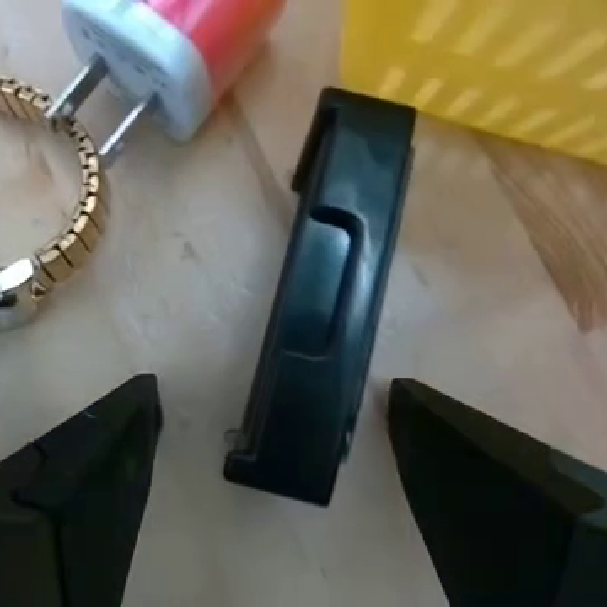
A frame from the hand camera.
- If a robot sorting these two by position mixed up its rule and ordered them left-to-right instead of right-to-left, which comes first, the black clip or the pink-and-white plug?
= the pink-and-white plug
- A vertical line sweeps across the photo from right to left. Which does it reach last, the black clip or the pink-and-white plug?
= the pink-and-white plug
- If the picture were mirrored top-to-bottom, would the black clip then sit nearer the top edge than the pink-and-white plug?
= yes
